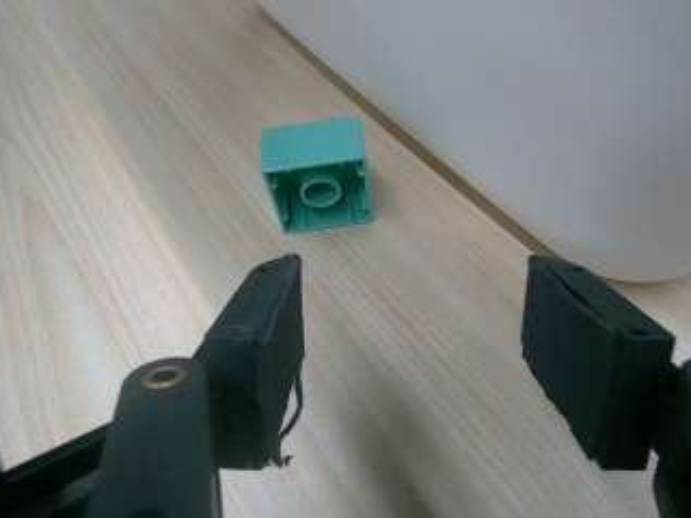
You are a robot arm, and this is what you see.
depth at the teal brick at (x=316, y=173) (centimetres) ... 14.9
spatial distance the teal brick at (x=316, y=173) to the spot at (x=402, y=432) (centimetres) ... 8.1
the spot at (x=370, y=329) z distance from camera (centimetres) ... 14.3
camera range to the spot at (x=402, y=432) (centimetres) ... 12.5
the spot at (x=175, y=119) depth from viewpoint (centimetres) ... 20.8
the spot at (x=238, y=132) camera distance (centimetres) ... 19.9
the spot at (x=657, y=367) depth value (centimetres) ... 6.6
depth reading for the spot at (x=283, y=311) (centimetres) ... 8.3
